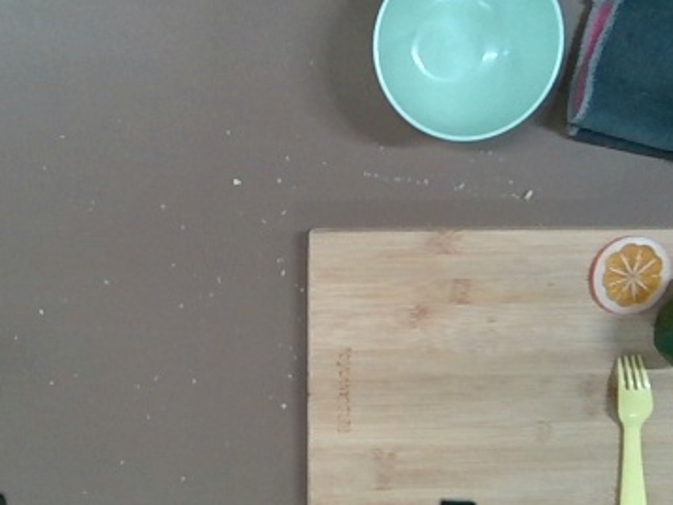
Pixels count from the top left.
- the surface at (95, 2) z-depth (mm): 487
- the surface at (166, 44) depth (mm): 497
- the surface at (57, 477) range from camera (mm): 560
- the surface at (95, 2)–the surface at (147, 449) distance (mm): 334
